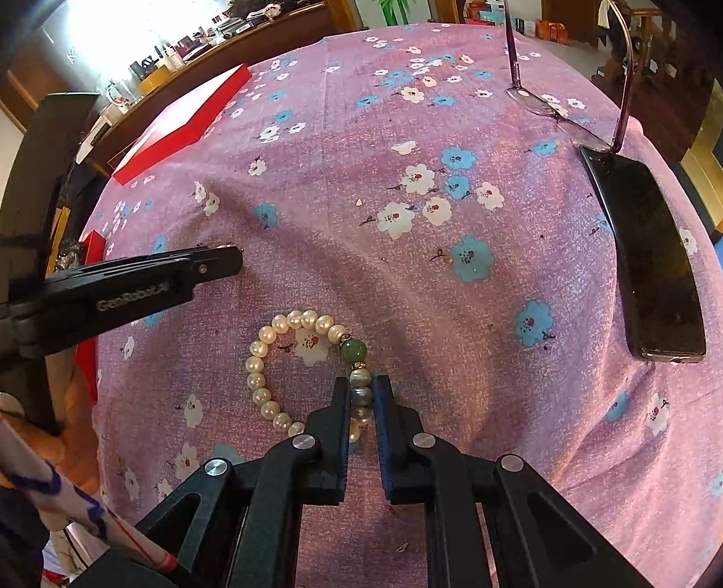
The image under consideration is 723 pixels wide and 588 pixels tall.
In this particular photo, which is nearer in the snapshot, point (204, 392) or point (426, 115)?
point (204, 392)

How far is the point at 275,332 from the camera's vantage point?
0.149m

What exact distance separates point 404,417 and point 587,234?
143 mm

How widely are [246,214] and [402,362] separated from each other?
0.157m

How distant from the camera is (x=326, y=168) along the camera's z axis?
0.653 ft

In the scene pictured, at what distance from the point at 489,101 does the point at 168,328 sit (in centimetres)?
33.2

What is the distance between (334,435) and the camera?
0.268 ft

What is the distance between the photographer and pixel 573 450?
0.080 meters

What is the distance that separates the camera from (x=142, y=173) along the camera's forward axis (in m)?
0.347

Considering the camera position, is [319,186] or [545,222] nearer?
[545,222]

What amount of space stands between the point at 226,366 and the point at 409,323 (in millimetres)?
107

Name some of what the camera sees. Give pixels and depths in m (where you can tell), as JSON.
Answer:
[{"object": "green bead", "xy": [353, 351], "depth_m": 0.131}, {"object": "black phone", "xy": [651, 266]}]

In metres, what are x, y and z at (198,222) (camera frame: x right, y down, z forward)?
(-0.144, -0.065, 0.218)

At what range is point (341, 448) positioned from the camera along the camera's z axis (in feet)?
0.249

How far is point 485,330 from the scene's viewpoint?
0.124 m

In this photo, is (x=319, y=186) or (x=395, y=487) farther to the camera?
(x=319, y=186)

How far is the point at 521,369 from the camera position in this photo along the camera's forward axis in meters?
0.112

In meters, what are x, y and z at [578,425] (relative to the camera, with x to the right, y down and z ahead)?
(0.090, 0.052, 0.082)
